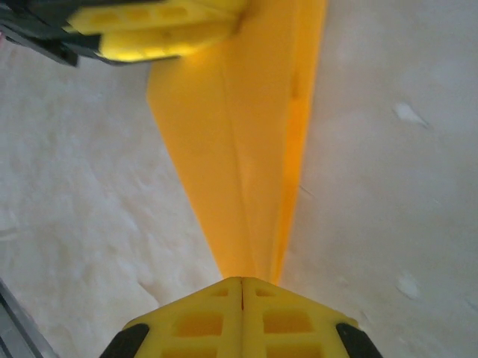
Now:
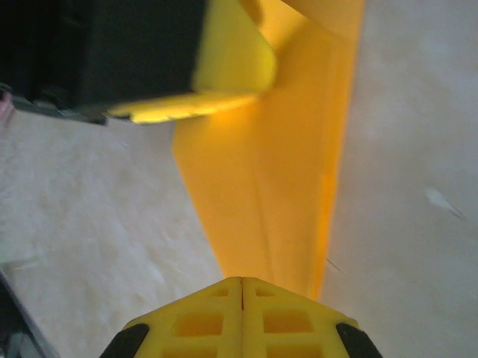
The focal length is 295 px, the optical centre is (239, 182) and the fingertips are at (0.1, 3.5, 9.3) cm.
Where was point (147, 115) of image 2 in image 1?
[120, 47]
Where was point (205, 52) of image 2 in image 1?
out of view
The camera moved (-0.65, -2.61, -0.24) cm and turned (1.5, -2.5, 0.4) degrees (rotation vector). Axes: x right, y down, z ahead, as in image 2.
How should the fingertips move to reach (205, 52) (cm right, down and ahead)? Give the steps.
Match in image 1: out of view, so can't triangulate
Estimated depth ≈ 8.9 cm
Right of the camera = (x − centre x) × depth / focal length = (205 − 239) × 8.9 / 295 = -1.0 cm
Down from the camera = (y − centre y) × depth / focal length = (52 − 182) × 8.9 / 295 = -3.9 cm
Offset = (right, down, depth) − fingertips = (-1.0, -3.9, 8.9) − (0.1, 3.5, 9.3) = (-1.1, -7.4, -0.4) cm
Would closing now pinch that exact spot? no
